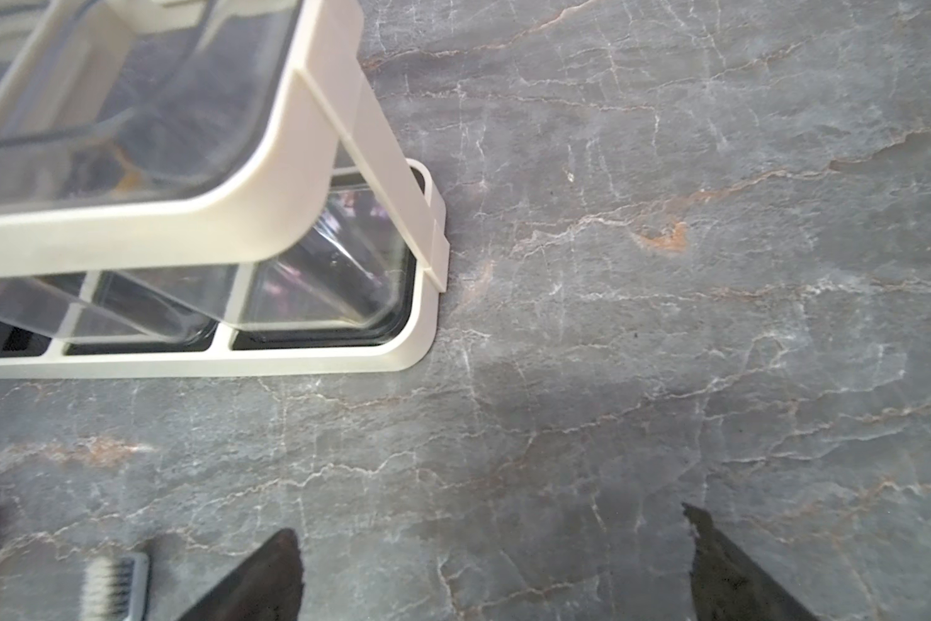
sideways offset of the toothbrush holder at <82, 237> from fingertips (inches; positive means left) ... +3
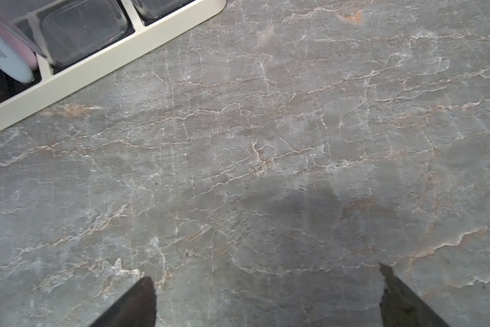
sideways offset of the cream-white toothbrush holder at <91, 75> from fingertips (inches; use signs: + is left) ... +6
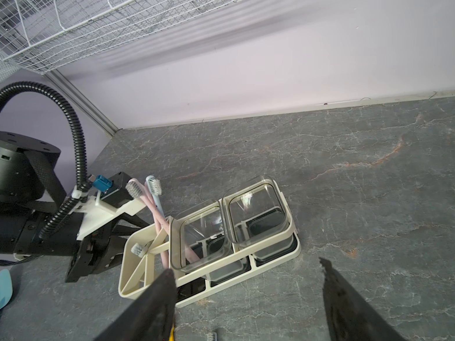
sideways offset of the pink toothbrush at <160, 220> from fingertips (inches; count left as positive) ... +5
